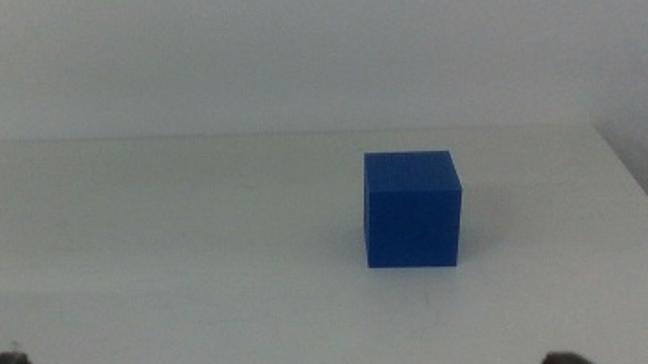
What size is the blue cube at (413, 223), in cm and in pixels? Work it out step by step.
True size ≈ 6.7 cm
Edges: (413, 151), (413, 267)
Apparent size = 267 - 151 = 116 px
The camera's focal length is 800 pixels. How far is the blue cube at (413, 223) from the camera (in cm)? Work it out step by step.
Distance = focal length · true size / apparent size = 800 · 6.7 / 116 = 46.2 cm
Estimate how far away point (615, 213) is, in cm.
49.7
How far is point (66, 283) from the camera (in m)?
0.469
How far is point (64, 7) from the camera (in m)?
0.604
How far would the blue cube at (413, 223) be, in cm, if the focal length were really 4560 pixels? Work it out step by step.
Distance = focal length · true size / apparent size = 4560 · 6.7 / 116 = 263.4 cm
